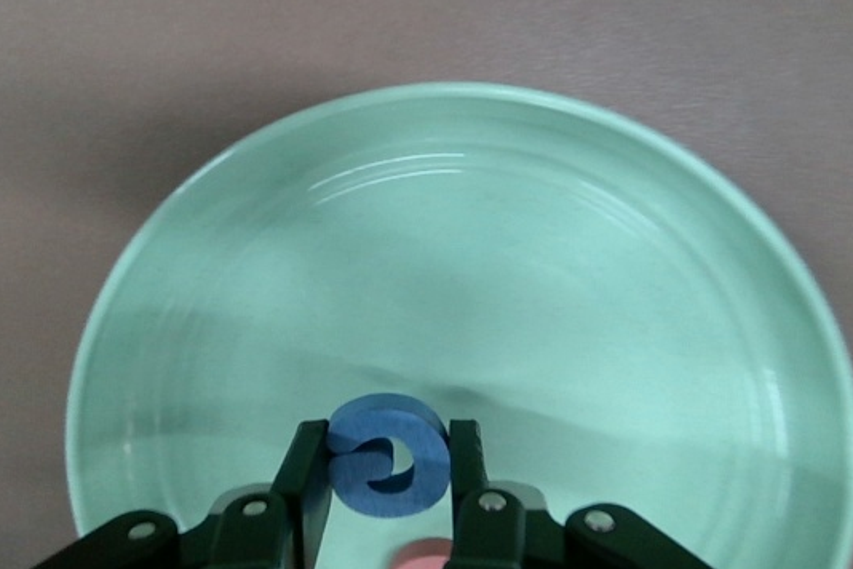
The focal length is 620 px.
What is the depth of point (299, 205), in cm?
16.2
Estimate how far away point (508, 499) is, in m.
0.116
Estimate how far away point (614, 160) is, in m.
0.148
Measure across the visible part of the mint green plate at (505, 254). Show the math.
Actual size ≈ 17.9 cm
Edges: (104, 287), (850, 371)
Size in pixels = √((850 - 104)² + (371 - 287)²) = 751 px
